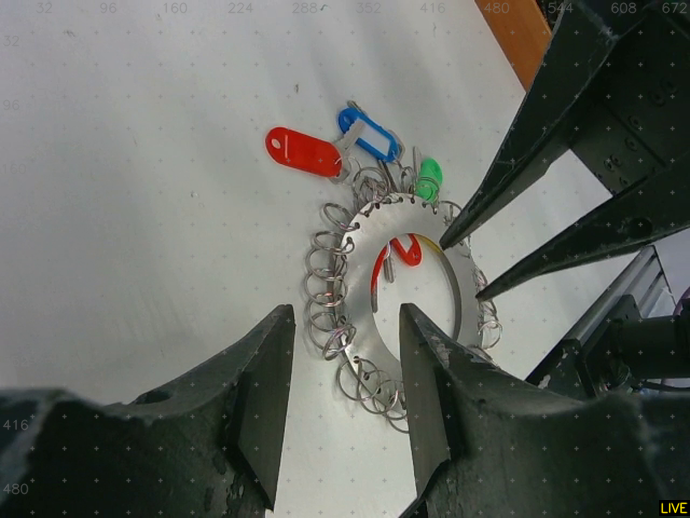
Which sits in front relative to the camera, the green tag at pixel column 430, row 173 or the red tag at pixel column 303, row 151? red tag
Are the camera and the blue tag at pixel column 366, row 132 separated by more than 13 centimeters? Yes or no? yes
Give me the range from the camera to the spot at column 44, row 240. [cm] 15.1
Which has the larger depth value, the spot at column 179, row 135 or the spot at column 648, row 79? spot at column 179, row 135
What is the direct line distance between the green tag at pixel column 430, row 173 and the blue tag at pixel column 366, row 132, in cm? 6.1
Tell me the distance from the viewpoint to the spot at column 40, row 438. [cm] 3.2
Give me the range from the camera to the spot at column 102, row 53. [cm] 18.2
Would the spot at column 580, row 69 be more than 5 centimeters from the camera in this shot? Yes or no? yes
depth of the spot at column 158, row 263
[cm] 17.6
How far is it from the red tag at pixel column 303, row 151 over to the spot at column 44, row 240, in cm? 13.4
